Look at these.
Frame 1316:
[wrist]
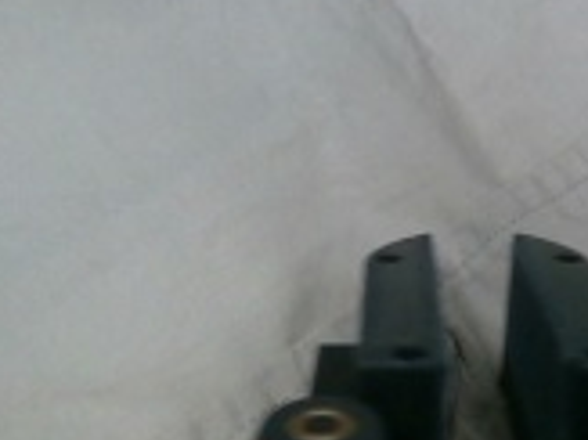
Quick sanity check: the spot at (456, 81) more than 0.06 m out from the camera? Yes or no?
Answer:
Yes.
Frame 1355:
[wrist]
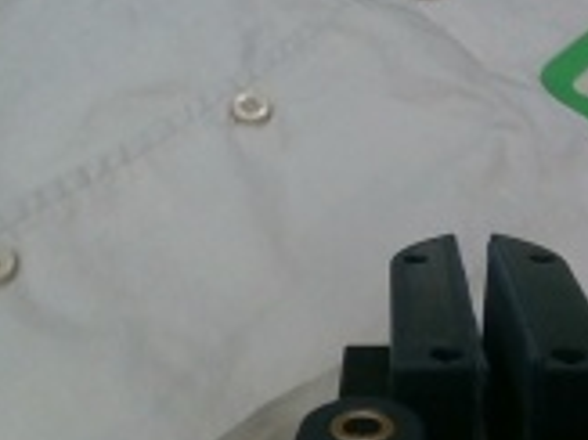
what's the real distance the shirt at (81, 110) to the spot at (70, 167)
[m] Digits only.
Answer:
0.021
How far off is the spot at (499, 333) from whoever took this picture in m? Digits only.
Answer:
0.092
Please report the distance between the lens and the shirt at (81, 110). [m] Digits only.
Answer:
0.225
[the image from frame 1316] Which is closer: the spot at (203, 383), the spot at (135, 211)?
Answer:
spot at (203, 383)
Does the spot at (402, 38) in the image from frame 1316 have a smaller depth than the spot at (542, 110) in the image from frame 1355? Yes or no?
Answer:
Yes.
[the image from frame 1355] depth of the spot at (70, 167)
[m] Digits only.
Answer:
0.212
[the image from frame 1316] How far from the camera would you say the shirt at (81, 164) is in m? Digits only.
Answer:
0.135
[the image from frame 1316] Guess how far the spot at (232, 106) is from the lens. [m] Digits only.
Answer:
0.138
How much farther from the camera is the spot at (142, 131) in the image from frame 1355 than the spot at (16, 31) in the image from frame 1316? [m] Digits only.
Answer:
0.065
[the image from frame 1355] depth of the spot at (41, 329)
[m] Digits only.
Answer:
0.183
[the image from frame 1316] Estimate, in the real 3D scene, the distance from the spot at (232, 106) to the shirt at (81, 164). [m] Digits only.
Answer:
0.027
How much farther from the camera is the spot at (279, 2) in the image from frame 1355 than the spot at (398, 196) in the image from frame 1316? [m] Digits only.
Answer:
0.138
